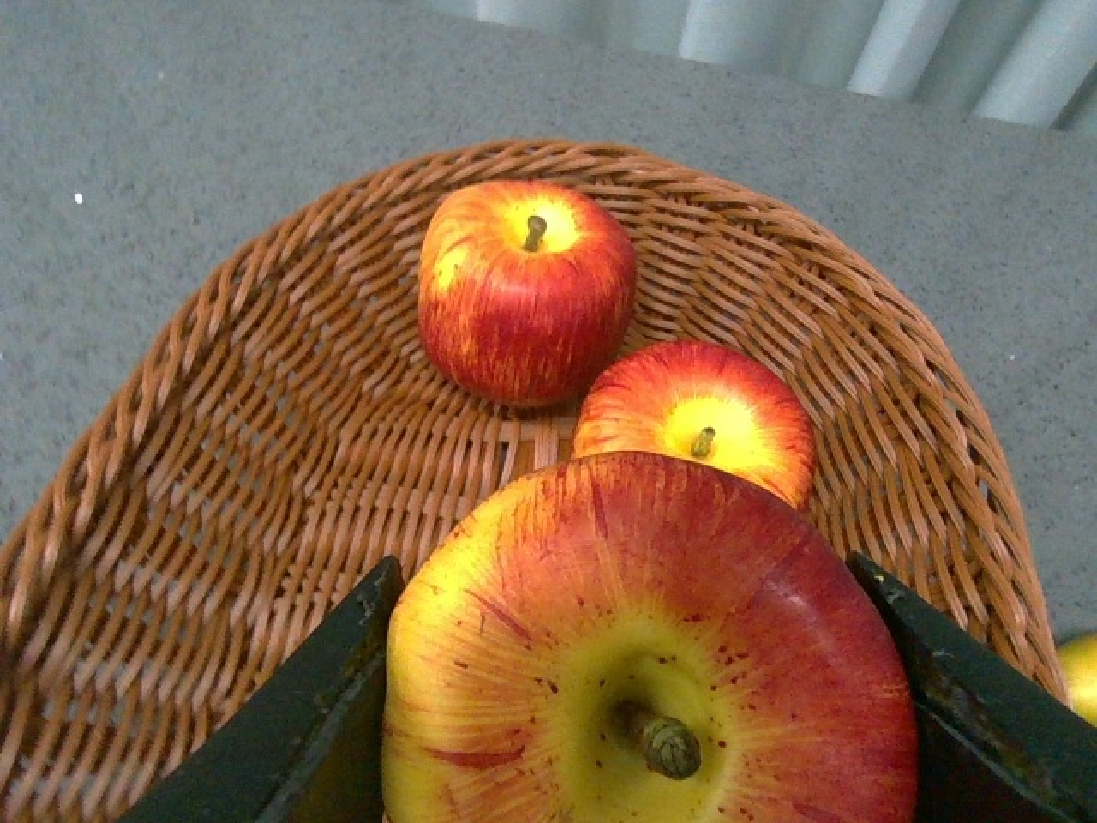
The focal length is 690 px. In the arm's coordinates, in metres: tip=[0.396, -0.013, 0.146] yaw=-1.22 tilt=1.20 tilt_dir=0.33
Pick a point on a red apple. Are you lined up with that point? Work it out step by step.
Red apple: at (635, 566)
Spot straight below the gripper: (607, 566)
Error right in the image ≈ -0.001 m
Error up in the image ≈ -0.011 m
Image right, in the arm's axes = (cos(yaw), sin(yaw)) = (cos(-1.22), sin(-1.22)) = (0.344, -0.939)
Image up, in the arm's axes = (-sin(yaw), cos(yaw)) = (0.939, 0.344)
Move = error right × image right + error up × image up = -0.001 × (0.344, -0.939) + (-0.011) × (0.939, 0.344) = (-0.011, -0.003) m
New position = tip + move = (0.396, -0.013) + (-0.011, -0.003) = (0.385, -0.016) m
Length of the move = √((-0.011)² + (-0.003)²) = 0.011 m
Lined up (within 0.02 m)? 0.011 < 0.02, so yes
